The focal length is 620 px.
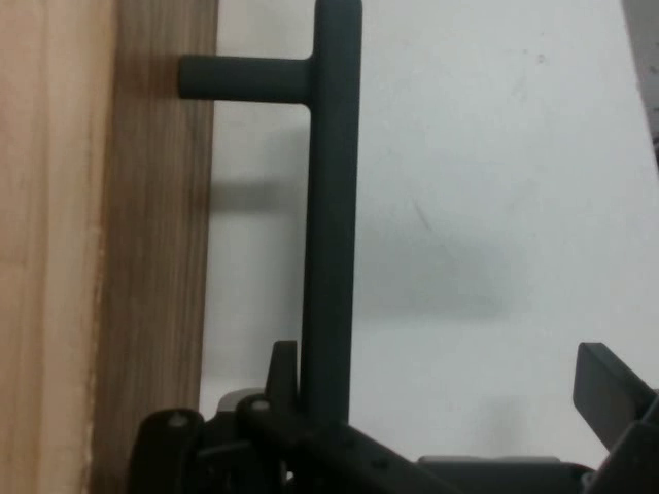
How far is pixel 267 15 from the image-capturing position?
10.47 inches

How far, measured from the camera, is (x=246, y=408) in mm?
126

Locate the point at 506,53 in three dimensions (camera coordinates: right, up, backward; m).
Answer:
(0.074, 0.081, -0.264)

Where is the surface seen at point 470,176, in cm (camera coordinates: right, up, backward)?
(5.8, 2.9, -26.0)

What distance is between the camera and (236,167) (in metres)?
0.261

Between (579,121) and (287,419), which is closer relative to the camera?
(287,419)

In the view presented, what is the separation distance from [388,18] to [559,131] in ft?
0.282

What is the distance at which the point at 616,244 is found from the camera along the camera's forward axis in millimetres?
256

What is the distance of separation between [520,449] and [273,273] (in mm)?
122

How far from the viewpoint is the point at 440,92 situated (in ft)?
0.861

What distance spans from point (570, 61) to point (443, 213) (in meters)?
0.084

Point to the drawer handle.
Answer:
(332, 207)

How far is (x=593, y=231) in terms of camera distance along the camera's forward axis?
257 millimetres

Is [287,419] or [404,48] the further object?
[404,48]

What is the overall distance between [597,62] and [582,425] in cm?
15.0

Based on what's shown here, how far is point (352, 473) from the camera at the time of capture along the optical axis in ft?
0.325

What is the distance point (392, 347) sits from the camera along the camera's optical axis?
25.4 cm
